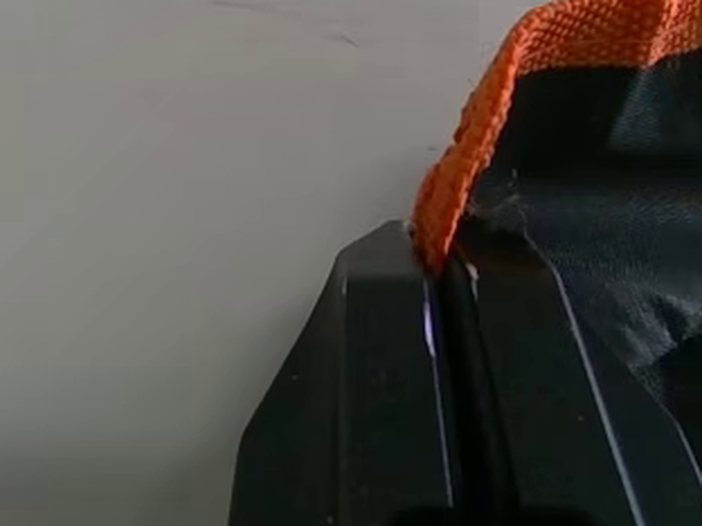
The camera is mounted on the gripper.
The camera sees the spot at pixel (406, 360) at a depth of 2.6 inches.
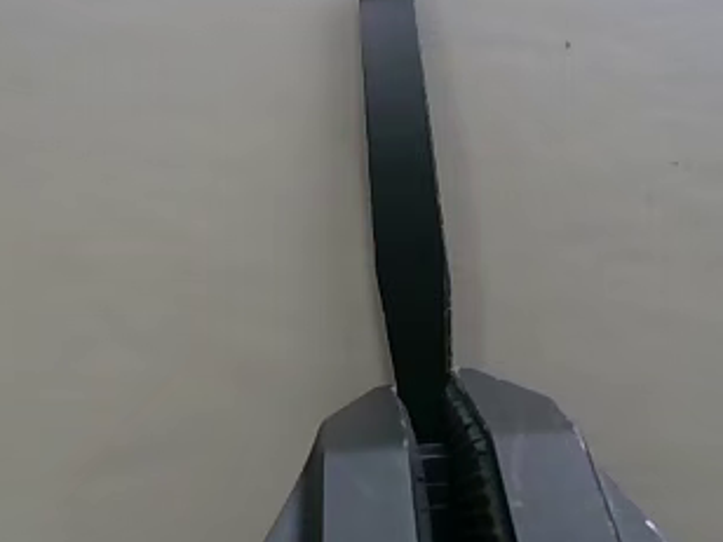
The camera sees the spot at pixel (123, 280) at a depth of 4.4 inches.
